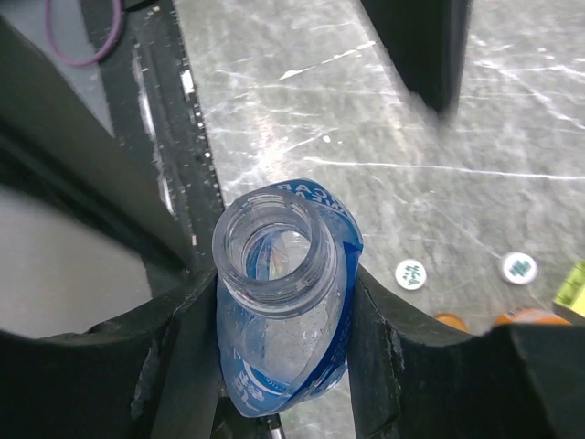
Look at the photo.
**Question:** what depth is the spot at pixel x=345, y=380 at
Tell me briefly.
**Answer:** In this image, the depth of the spot at pixel x=345, y=380 is roughly 37.5 cm.

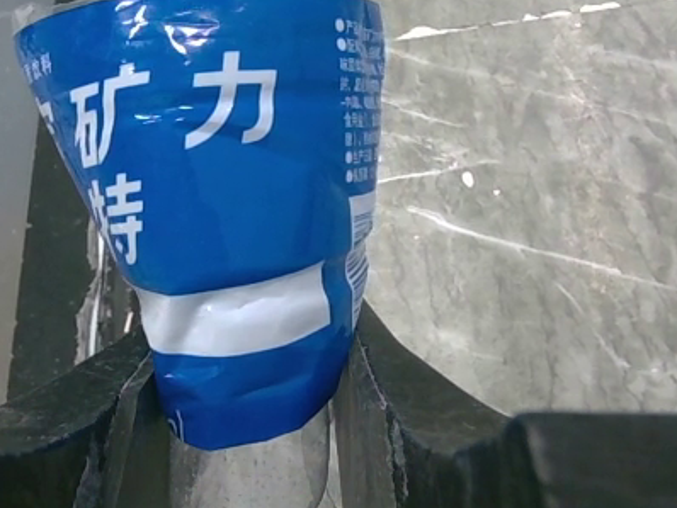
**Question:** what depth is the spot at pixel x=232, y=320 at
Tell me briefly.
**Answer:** In this image, the depth of the spot at pixel x=232, y=320 is roughly 8.8 cm.

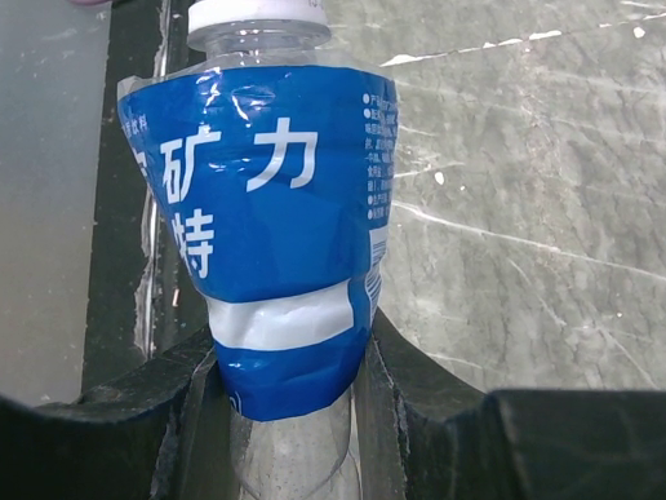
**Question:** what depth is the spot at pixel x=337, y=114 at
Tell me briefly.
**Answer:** In this image, the depth of the spot at pixel x=337, y=114 is roughly 9.2 cm.

